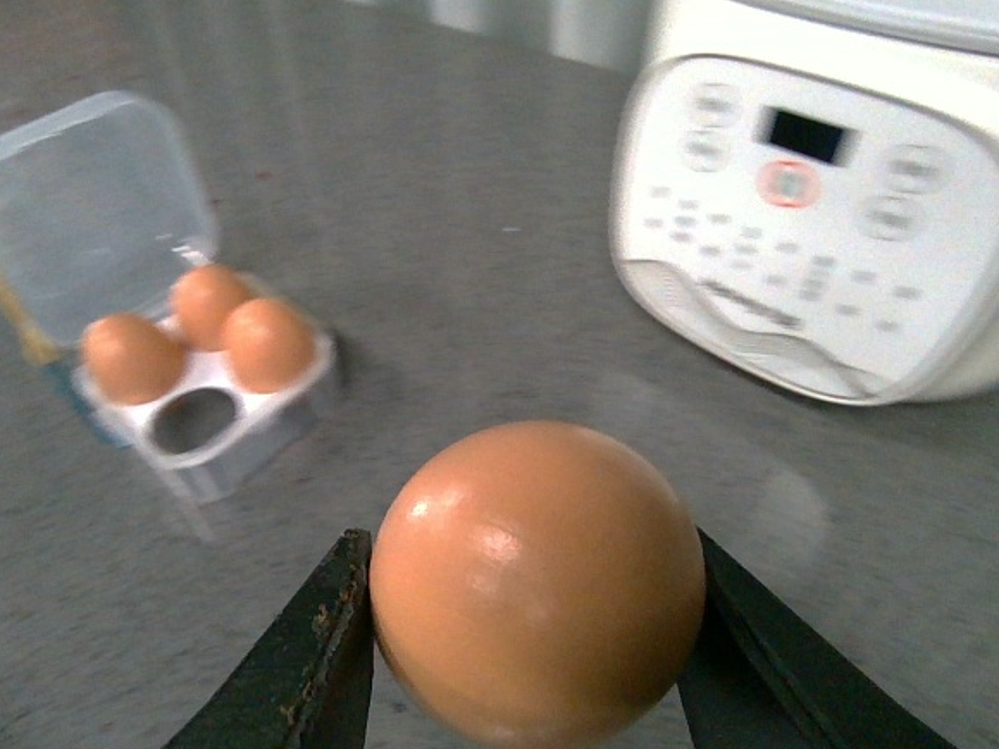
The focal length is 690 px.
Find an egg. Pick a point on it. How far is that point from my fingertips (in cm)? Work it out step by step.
Where the fingertips would meet: pixel (503, 549), depth ~ 10.0 cm
Egg: pixel (538, 560), depth ~ 7.5 cm
Ahead = object depth - fingertip depth = 7.5 - 10.0 = -2.5 cm
Right of the fingertips ~ 0.2 cm
Down from the fingertips ~ -0.5 cm
Distance = sqrt(ahead**2 + right**2 + down**2) = sqrt((-2.5)**2 + 0.2**2 + (-0.5)**2) = 2.6 cm
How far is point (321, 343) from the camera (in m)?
0.332
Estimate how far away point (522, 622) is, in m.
0.073
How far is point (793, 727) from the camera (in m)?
0.065
